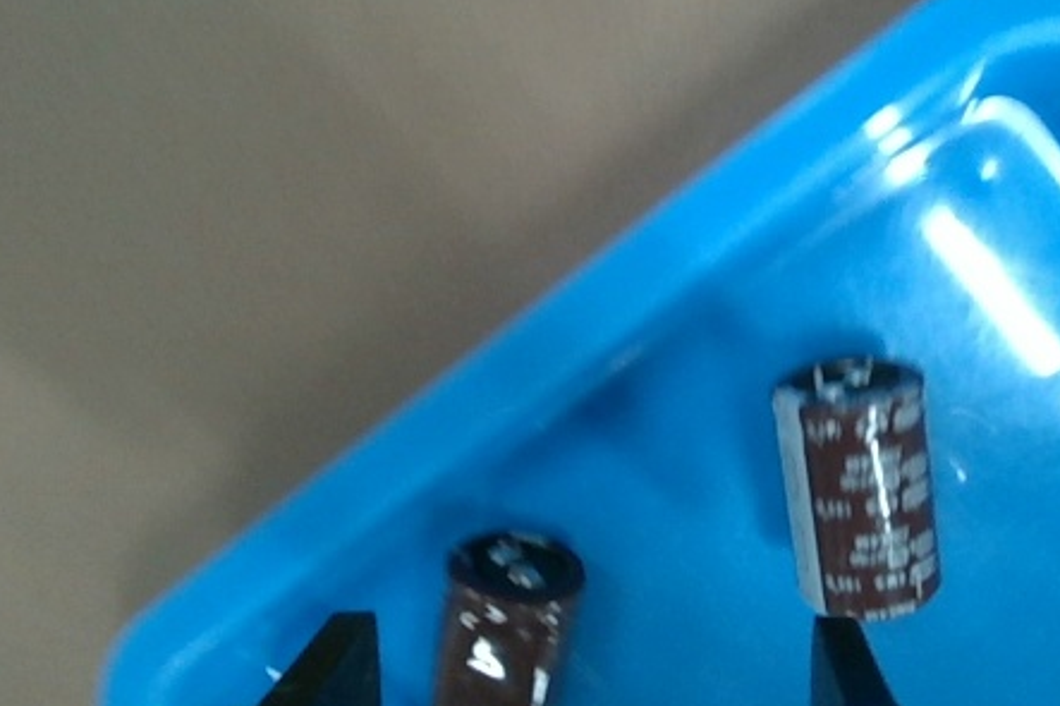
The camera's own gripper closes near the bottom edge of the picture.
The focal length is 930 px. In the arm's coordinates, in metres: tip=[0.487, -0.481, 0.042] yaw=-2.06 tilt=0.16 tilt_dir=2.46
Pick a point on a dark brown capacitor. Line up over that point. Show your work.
Dark brown capacitor: at (513, 582)
Where the gripper would land: (612, 550)
Offset right in the image ≈ -0.021 m
Offset up in the image ≈ 0.003 m
Image right, in the arm's axes = (cos(yaw), sin(yaw)) = (cos(-2.06), sin(-2.06)) = (-0.470, -0.883)
Image up, in the arm's axes = (-sin(yaw), cos(yaw)) = (0.883, -0.470)
Move = offset right * image right + offset up * image up = -0.021 * (-0.470, -0.883) + 0.003 * (0.883, -0.470) = (0.013, 0.017) m
Target = tip + move = (0.487, -0.481) + (0.013, 0.017) = (0.500, -0.464) m
Distance to move = sqrt(0.013^2 + 0.017^2) = 0.021 m
Lined up already (within 0.02 m)? 0.021 >= 0.02, so no
